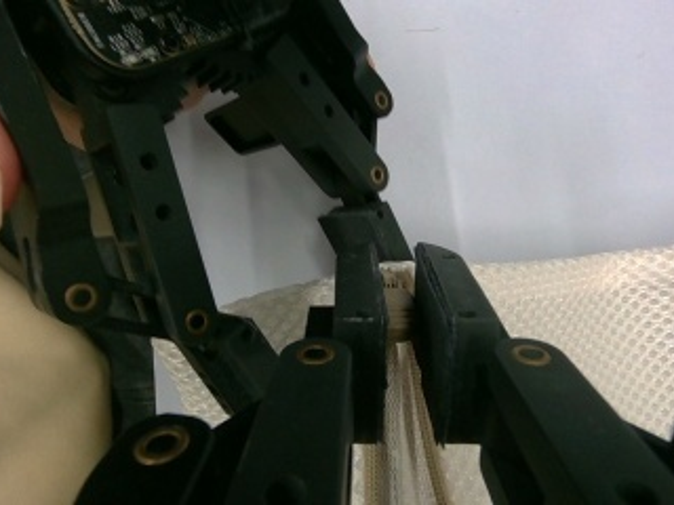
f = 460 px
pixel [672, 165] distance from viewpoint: 17.1 centimeters
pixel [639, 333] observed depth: 14.5 centimeters
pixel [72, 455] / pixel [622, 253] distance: 26.0 centimeters
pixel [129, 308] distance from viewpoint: 10.7 centimeters
